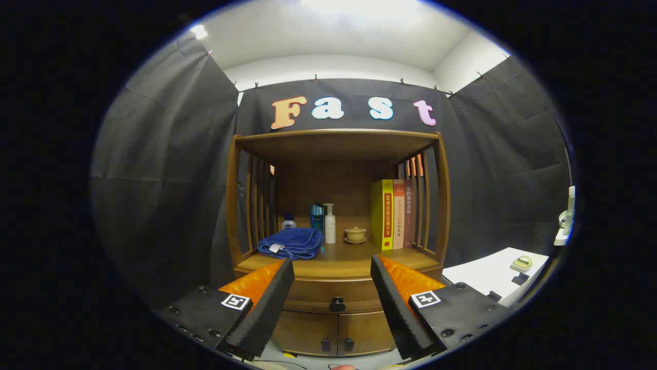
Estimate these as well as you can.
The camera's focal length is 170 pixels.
[request] Say the depth of the countertop seen at (339, 259). Tell me briefly.
[reply] Roughly 19.1 inches from the viewpoint.
[request] What's the z-distance of the spot at pixel (351, 227) from the camera? Answer in a sentence.
[reply] Its depth is about 28.5 inches.
[request] Please estimate how far the countertop seen at (339, 259) lies from the spot at pixel (438, 161). Tell me briefly.
[reply] roughly 18.4 inches
[request] Check whether the distance from the camera to the spot at pixel (443, 281) exceeds 30 inches.
[reply] nope
